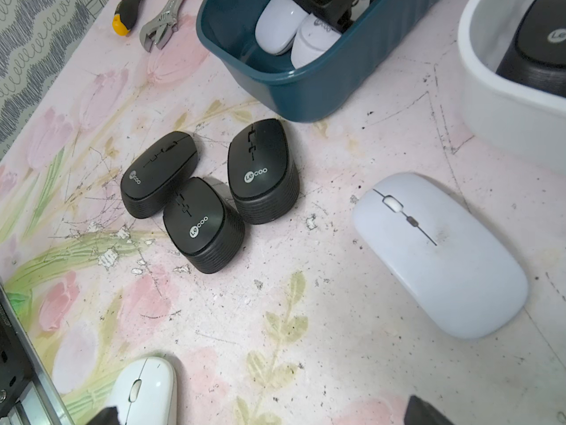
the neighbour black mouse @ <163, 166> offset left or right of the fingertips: 10 cm to the left
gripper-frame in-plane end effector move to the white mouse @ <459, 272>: 11 cm to the right, then 0 cm up
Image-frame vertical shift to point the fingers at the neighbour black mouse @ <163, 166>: up
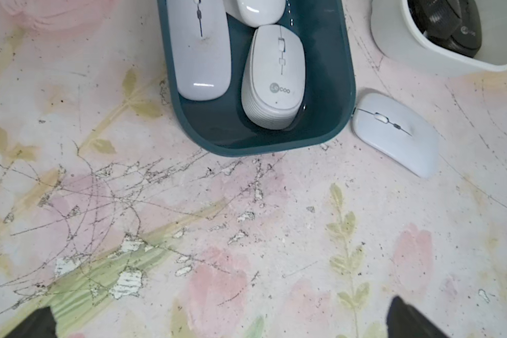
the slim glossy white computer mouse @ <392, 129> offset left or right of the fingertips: 18 cm to the right
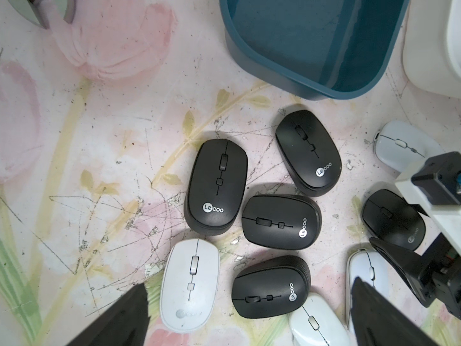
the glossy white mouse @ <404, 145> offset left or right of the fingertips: 19 cm to the right
